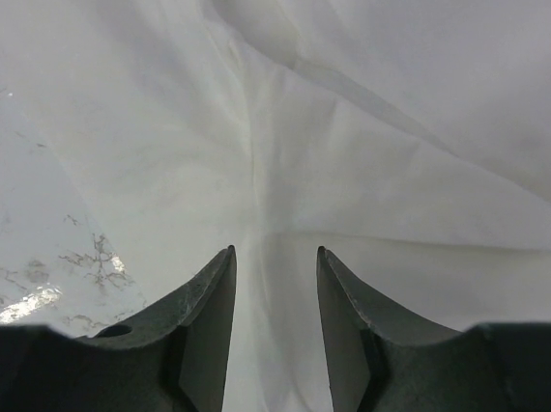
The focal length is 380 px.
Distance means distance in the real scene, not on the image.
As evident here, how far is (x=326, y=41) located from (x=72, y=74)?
0.114 meters

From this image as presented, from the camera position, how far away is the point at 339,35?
159mm

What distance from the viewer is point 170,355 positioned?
2.52 inches

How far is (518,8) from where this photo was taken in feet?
0.502

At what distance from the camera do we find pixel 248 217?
0.600 ft

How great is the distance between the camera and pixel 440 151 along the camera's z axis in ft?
0.557

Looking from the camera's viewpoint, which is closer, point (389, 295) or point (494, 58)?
point (494, 58)

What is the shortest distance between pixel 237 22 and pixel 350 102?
2.33 inches

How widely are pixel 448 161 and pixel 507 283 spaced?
0.232ft

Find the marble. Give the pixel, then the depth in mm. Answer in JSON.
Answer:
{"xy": [21, 305], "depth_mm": 203}

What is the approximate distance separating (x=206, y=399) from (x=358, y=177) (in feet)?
0.383

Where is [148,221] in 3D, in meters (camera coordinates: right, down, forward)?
(-0.062, 0.008, 0.186)

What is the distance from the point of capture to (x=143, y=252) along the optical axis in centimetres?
19.1

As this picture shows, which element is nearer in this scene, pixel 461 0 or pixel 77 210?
pixel 461 0

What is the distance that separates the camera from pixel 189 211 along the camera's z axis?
0.184 m

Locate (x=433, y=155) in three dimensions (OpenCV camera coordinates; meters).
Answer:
(0.072, -0.023, 0.170)

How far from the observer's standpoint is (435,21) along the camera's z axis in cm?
15.6

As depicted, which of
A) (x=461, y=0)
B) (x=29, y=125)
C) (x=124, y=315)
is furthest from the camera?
(x=124, y=315)
